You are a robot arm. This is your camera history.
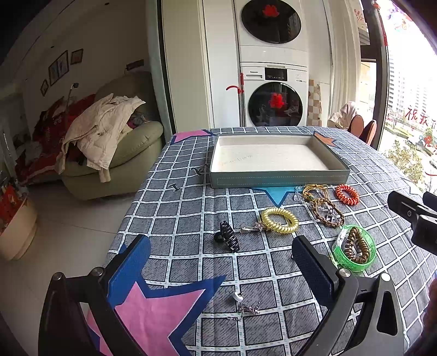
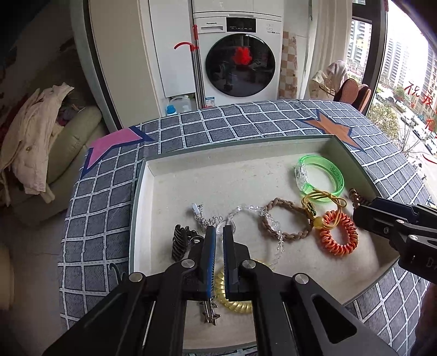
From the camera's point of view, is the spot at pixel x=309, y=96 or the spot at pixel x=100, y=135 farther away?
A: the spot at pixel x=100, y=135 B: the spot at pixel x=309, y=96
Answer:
B
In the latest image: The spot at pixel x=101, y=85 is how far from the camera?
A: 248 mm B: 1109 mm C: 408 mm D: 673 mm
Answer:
D
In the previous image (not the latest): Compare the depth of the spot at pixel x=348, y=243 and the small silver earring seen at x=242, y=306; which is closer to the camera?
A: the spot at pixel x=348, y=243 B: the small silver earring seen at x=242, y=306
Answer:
B
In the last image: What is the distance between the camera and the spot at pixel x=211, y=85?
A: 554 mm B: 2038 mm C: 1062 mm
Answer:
C
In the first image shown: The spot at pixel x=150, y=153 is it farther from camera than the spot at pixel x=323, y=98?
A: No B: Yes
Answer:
A
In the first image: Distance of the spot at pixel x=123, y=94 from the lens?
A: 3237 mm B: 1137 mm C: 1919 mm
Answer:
B
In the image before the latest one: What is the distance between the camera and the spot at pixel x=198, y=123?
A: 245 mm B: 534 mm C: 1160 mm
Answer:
C
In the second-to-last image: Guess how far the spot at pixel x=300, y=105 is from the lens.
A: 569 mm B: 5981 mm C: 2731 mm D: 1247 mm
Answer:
D
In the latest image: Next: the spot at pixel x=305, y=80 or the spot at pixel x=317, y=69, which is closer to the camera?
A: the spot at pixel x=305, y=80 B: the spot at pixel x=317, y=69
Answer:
B
